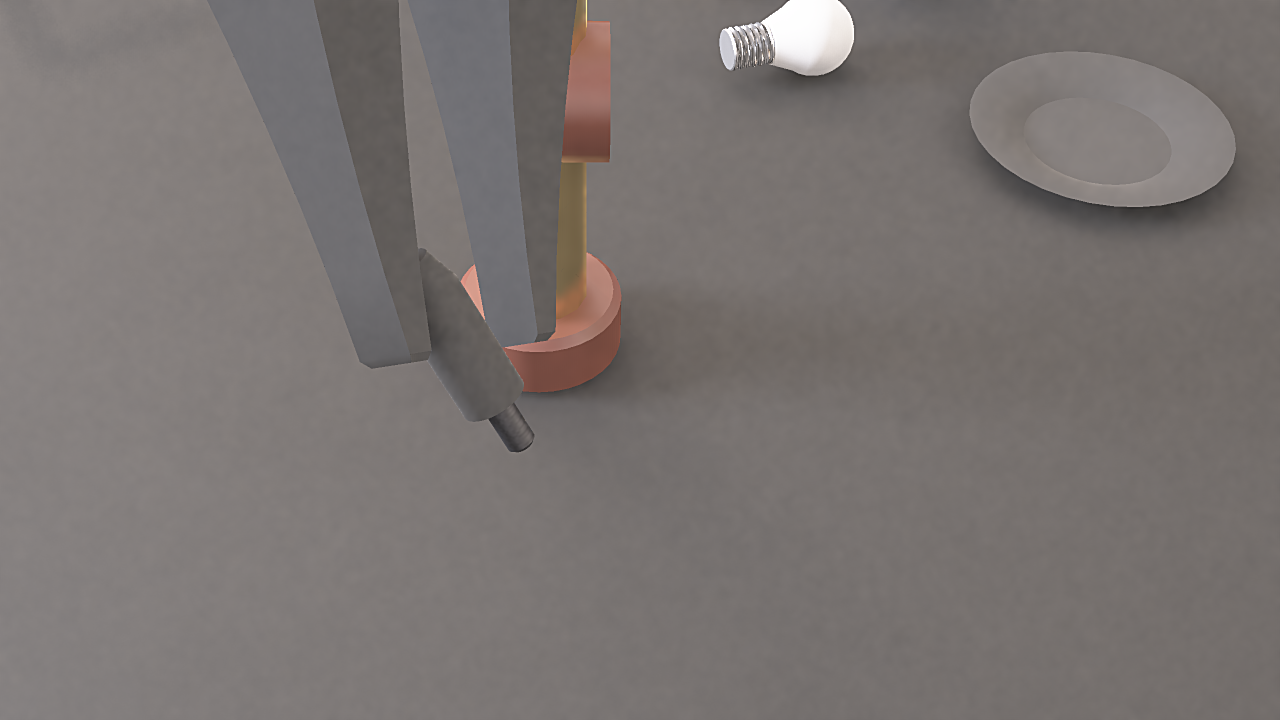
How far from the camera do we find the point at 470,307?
10.95 inches

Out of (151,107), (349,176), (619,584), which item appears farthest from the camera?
(151,107)

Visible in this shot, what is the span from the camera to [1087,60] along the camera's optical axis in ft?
3.249

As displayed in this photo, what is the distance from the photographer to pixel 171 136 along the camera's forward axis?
936 millimetres

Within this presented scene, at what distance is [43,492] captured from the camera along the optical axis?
740mm

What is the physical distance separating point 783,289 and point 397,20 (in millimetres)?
599

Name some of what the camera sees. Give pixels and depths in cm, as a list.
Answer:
- bulb (793, 39): 96.2 cm
- plug (471, 356): 27.8 cm

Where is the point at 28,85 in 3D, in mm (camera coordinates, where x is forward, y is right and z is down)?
(969, -365, -164)

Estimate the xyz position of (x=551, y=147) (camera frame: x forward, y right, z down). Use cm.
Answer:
(29.8, -1.6, -3.9)

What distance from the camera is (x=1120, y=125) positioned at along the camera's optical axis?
3.146 feet

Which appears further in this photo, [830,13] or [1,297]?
[830,13]

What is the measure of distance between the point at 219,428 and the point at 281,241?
0.139 meters

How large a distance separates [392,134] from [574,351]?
1.680 feet

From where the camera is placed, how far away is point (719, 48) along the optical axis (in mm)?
1015

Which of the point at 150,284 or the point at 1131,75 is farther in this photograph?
the point at 1131,75

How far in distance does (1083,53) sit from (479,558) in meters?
0.518

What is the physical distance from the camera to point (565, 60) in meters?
0.301

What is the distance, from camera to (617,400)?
0.791 meters
